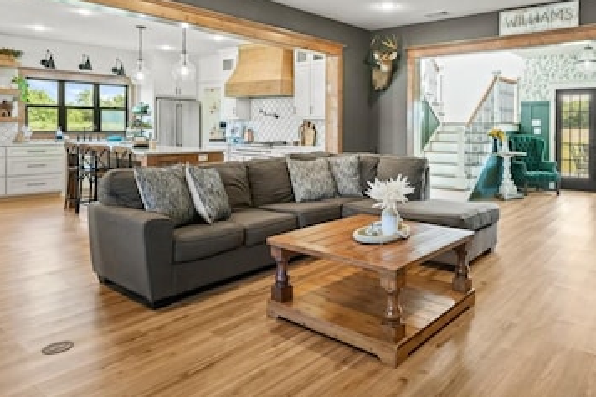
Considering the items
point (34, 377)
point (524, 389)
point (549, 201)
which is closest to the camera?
point (524, 389)

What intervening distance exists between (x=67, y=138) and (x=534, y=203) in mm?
8445

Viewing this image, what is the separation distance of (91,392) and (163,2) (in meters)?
3.56

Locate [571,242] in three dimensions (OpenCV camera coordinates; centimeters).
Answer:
(291, 47, 438)

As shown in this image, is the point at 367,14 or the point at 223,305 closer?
the point at 223,305

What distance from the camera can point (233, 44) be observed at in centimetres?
856

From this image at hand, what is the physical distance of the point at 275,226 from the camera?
3.91m

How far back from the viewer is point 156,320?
10.2ft

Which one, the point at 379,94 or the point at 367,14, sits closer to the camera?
the point at 367,14

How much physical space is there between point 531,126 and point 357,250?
24.1 feet

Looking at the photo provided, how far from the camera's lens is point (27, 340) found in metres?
2.98

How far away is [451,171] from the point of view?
7.35m

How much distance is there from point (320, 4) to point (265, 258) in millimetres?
3378

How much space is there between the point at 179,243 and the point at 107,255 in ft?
2.13

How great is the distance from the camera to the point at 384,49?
637 centimetres

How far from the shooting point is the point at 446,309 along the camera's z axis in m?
2.81

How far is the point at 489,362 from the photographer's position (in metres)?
2.34

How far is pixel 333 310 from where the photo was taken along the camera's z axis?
9.49 ft

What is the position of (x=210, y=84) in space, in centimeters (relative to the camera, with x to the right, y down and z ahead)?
(-183, -250, 971)

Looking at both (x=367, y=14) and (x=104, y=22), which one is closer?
(x=367, y=14)

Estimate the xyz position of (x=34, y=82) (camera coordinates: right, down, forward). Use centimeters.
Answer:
(-464, -215, 862)

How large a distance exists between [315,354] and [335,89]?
15.1 ft

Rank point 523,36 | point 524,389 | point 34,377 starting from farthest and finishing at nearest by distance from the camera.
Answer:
point 523,36, point 34,377, point 524,389
